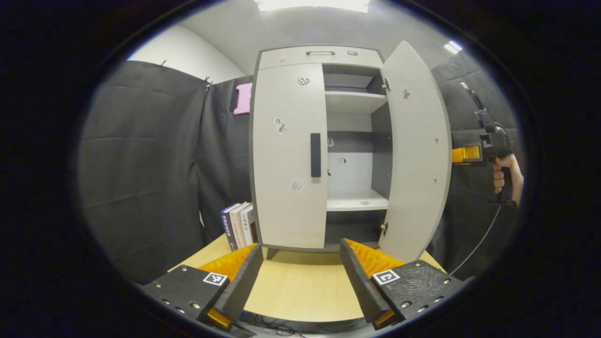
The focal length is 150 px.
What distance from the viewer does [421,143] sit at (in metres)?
0.30

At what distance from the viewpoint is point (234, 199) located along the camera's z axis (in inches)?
45.41

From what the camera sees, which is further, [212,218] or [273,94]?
[212,218]

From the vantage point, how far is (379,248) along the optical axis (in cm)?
51.1

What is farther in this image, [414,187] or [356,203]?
[356,203]

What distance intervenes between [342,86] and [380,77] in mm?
295

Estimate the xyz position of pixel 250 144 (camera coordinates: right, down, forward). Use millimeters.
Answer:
(-190, -117, 547)

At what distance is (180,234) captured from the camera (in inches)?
32.54

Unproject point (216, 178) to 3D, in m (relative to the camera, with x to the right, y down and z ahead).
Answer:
(-0.705, 0.071, 1.135)

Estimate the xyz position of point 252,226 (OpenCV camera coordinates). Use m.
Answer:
(-0.245, 0.323, 0.700)

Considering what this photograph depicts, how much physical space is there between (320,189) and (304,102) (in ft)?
1.21

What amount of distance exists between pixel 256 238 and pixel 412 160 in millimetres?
828

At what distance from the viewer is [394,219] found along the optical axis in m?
0.45

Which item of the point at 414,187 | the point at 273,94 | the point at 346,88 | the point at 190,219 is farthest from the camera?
the point at 190,219

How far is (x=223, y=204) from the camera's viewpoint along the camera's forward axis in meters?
1.17

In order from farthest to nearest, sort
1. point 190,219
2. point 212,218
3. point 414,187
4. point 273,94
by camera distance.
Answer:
point 212,218, point 190,219, point 273,94, point 414,187

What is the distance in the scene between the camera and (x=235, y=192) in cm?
114.7

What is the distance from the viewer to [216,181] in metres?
1.14

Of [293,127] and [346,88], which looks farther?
[346,88]

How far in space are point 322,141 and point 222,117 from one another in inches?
42.42

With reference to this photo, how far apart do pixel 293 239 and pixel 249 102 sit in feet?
3.95

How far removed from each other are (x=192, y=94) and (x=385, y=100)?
154.3 cm

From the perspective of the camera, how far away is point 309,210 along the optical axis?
54.6 centimetres
